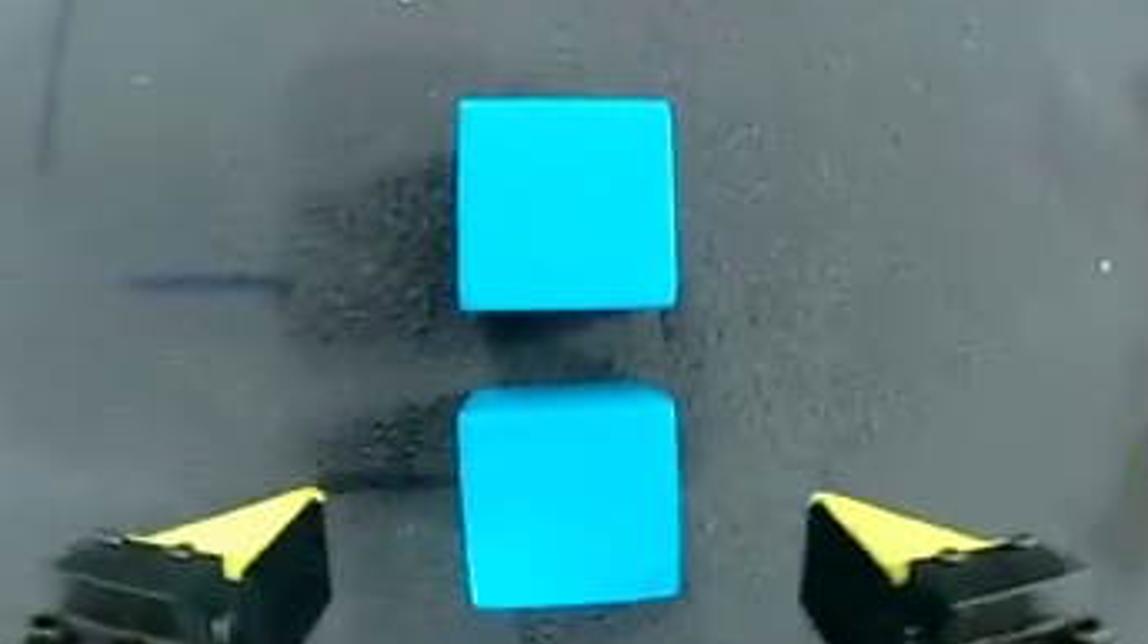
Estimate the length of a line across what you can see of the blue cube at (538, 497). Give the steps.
Real size ≈ 3.1 cm
Endpoints: (460, 501), (680, 492)
Size in pixels = √((680 − 460)² + (501 − 492)²) = 220 px
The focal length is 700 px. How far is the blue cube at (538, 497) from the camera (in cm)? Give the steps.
Distance = focal length × real size / size in pixels = 700 × 3.1 / 220 = 9.9 cm
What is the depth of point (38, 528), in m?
0.11
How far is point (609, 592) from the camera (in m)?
0.09
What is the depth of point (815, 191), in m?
0.13
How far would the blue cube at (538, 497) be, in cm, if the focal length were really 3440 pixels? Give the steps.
Distance = focal length × real size / size in pixels = 3440 × 3.1 / 220 = 48.5 cm
